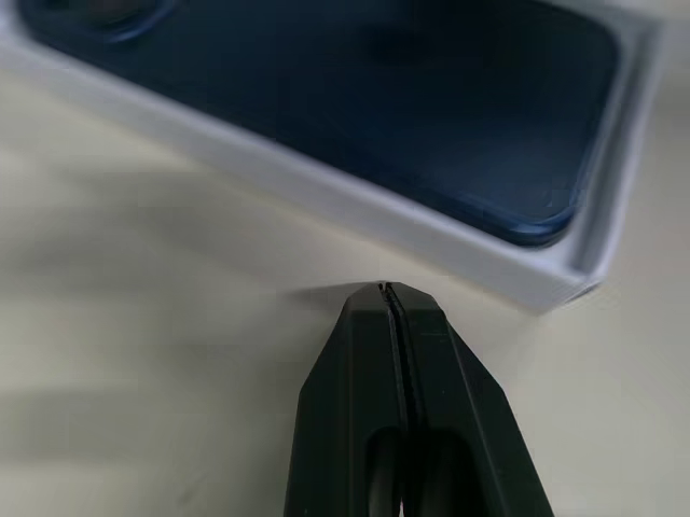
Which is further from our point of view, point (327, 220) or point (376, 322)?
point (327, 220)

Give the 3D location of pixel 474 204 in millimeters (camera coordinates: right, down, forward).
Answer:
(29, -13, 94)

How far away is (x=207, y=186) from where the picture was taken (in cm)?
10.9

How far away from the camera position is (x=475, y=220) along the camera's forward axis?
0.094m

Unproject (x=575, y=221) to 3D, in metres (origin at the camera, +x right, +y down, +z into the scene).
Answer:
(0.052, -0.009, 0.095)

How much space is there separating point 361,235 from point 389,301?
2.9cm

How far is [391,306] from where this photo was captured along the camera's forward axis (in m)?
0.079

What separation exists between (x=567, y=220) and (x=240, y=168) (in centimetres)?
7.8

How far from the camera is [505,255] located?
0.091 metres

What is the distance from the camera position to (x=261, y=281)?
0.332 feet

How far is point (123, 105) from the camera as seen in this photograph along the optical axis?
0.346 feet

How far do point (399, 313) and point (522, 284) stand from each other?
3.6 cm

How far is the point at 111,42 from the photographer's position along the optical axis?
4.15 inches

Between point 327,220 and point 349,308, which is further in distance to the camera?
point 327,220

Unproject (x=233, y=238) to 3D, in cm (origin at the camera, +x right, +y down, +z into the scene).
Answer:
(-2.7, -0.5, 10.5)

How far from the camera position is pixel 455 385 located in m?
0.063

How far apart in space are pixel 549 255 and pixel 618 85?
56 mm

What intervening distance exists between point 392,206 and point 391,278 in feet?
0.058

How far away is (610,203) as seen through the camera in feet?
0.309

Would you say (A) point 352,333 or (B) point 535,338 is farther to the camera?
(B) point 535,338
